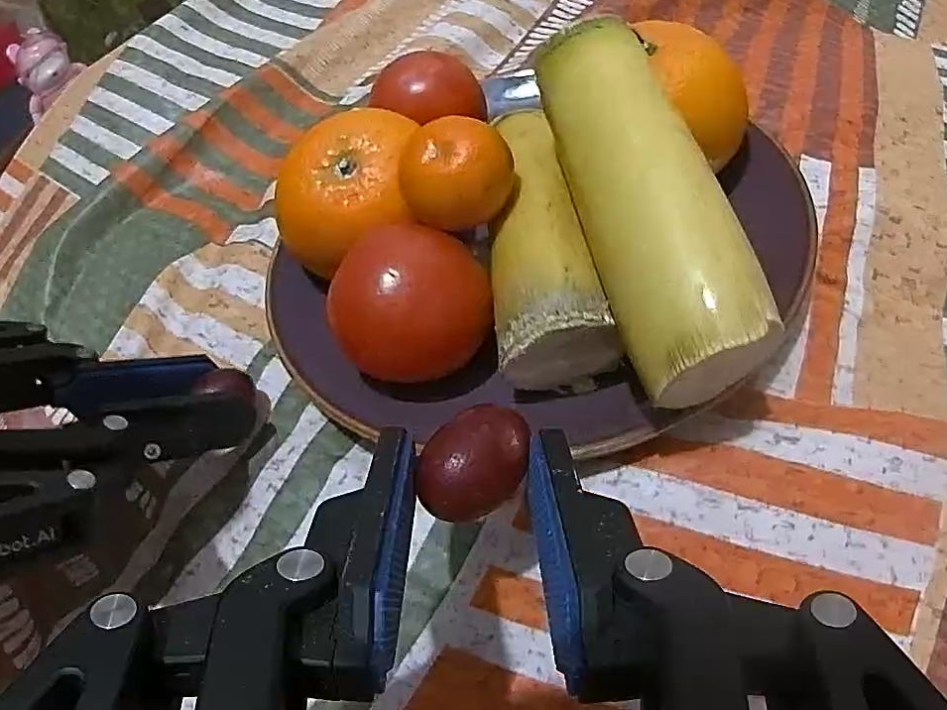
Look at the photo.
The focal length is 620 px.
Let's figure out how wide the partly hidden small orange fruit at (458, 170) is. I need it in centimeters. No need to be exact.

3 centimeters

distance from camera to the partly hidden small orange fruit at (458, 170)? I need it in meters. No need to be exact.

0.17 meters

